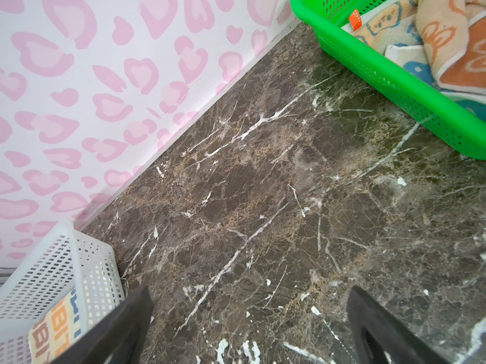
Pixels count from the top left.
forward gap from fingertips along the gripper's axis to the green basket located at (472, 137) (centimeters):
10
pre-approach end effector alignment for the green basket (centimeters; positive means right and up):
+19, +4
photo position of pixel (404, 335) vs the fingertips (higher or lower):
lower
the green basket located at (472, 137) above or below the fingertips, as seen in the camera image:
above
